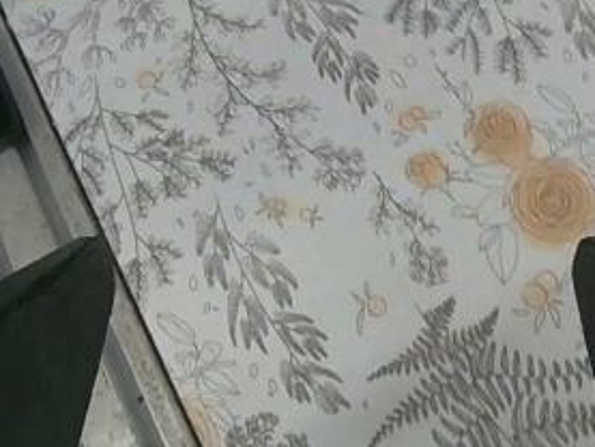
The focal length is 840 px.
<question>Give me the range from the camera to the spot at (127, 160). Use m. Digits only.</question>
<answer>0.400</answer>
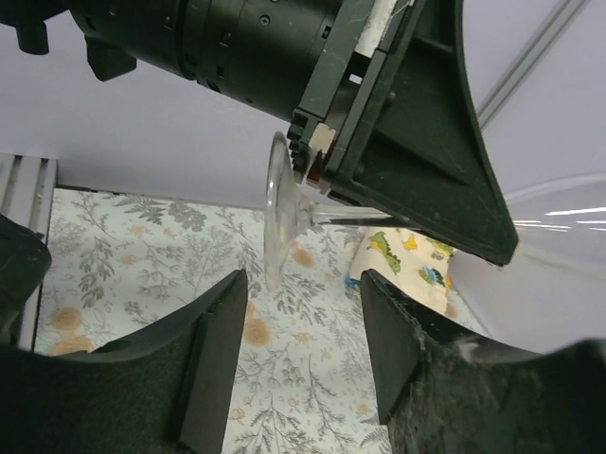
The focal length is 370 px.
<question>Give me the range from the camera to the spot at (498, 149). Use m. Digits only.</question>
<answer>0.737</answer>
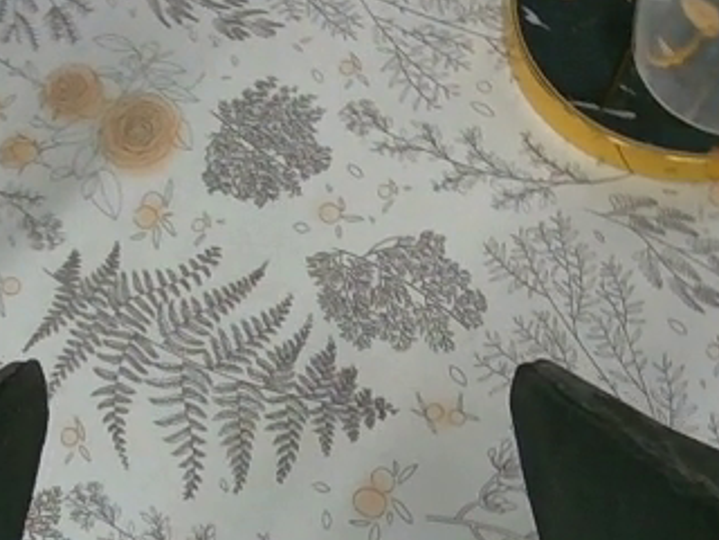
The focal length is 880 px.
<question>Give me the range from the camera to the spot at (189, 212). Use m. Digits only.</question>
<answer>0.384</answer>
